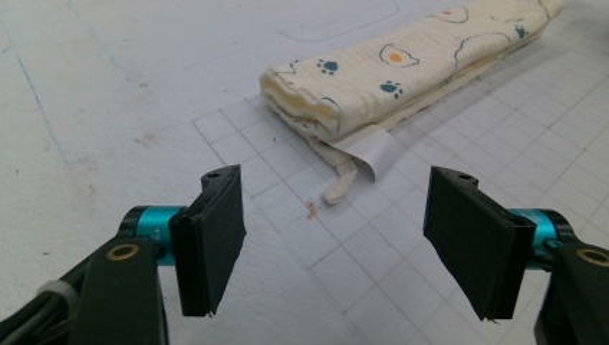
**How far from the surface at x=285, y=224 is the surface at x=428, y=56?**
Straight-line distance, the surface at x=428, y=56 to the surface at x=285, y=224: 16.9 cm.

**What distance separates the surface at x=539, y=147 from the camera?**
The distance from the camera to the surface at x=539, y=147 comes out to 20.8 cm.

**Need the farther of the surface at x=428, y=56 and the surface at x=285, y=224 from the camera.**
Of the surface at x=428, y=56 and the surface at x=285, y=224, the more remote from the camera is the surface at x=428, y=56.

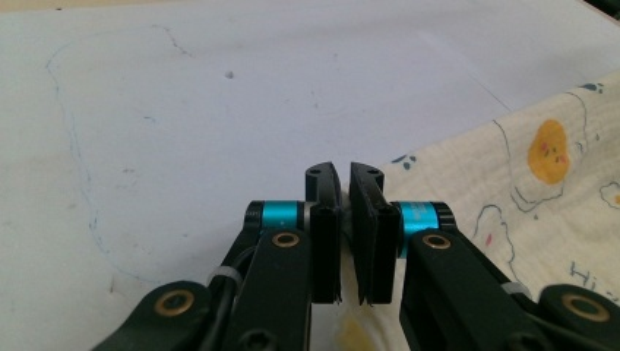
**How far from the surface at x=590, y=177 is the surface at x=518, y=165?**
Straight-line distance, the surface at x=518, y=165 to the surface at x=590, y=177: 6.1 cm.

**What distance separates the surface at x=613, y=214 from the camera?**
The distance from the camera to the surface at x=613, y=214 comes out to 19.5 cm.

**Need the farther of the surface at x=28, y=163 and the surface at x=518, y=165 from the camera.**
Of the surface at x=28, y=163 and the surface at x=518, y=165, the more remote from the camera is the surface at x=518, y=165.

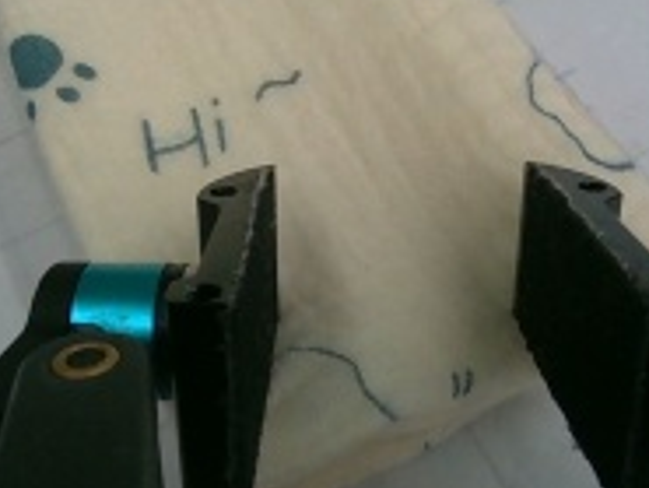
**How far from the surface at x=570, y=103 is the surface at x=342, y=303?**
Straight-line distance, the surface at x=342, y=303 to the surface at x=570, y=103: 4.8 cm.

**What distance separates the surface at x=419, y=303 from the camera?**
The distance from the camera to the surface at x=419, y=303 comes out to 9.7 cm.

